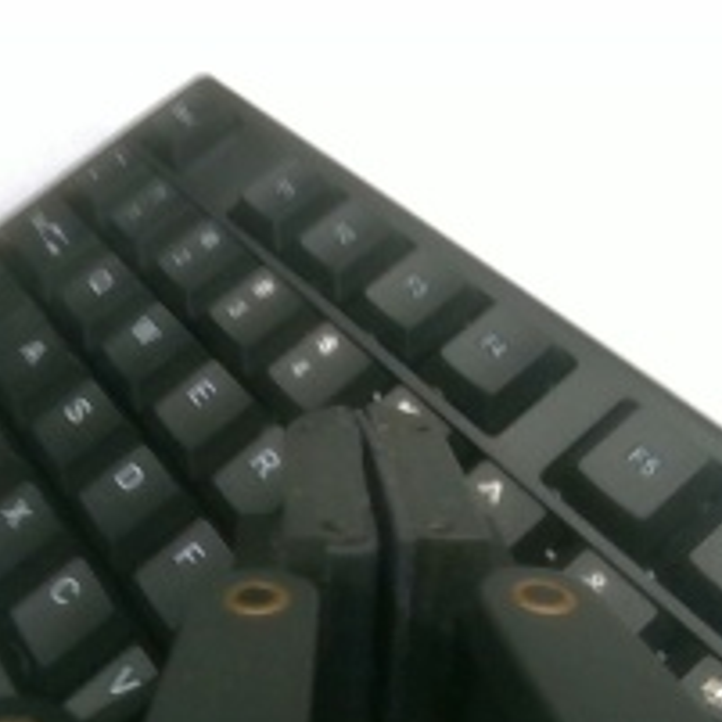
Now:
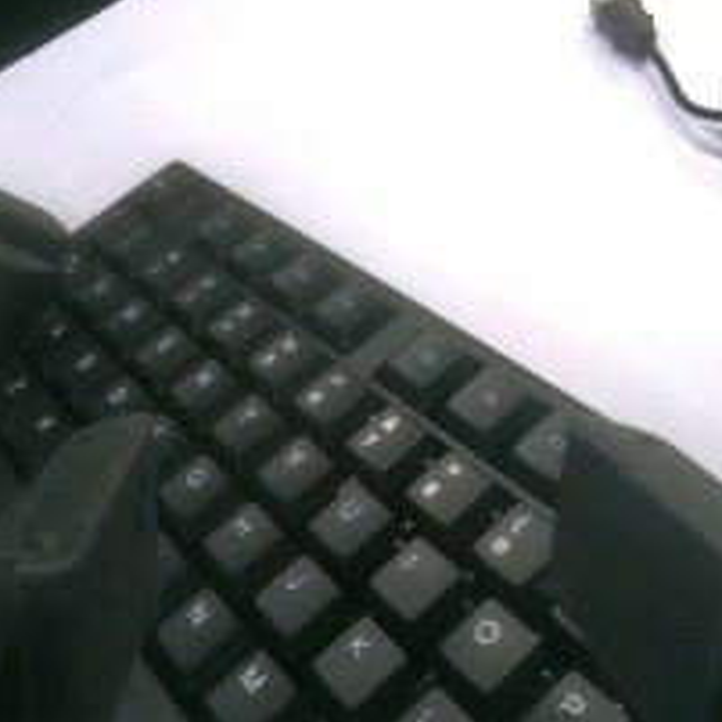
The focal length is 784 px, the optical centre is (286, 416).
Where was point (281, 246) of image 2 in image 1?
[379, 233]
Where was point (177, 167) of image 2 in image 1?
[208, 86]
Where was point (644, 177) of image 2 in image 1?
out of view
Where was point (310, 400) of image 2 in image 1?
hidden
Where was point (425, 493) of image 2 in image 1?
out of view
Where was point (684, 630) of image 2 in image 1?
on the gripper
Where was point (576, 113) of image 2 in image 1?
out of view
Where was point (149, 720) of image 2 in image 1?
out of view
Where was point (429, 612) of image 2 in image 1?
out of view
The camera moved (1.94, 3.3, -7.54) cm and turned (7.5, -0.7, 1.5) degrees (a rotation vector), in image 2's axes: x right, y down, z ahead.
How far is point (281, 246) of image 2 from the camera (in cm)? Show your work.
In image 1: (379, 233)
Lens distortion: small
With the camera's turn undone = (379, 233) rotated by (-7.5, 0.7, -1.5) degrees = (383, 336)
Shift in x = 383 - 281 = 102 px
Pixels from centre = 383 - 286 = 97 px
Depth = (focal length * move right - pixels from centre * move ahead) / shift = (784 * 1.94 - 97 * (-7.54)) / 102 = (1520.96 - (-731.38)) / 102 = 2252.34 / 102 = 22.1 cm
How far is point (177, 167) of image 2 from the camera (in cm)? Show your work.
In image 1: (208, 86)
Lens distortion: small
With the camera's turn undone = (208, 86) rotated by (-7.5, 0.7, -1.5) degrees = (214, 203)
Shift in x = 214 - 177 = 37 px
Pixels from centre = 214 - 286 = -72 px
Depth = (focal length * move right - pixels from centre * move ahead) / shift = (784 * 1.94 - (-72) * (-7.54)) / 37 = (1520.96 - 542.88) / 37 = 978.08 / 37 = 26.4 cm
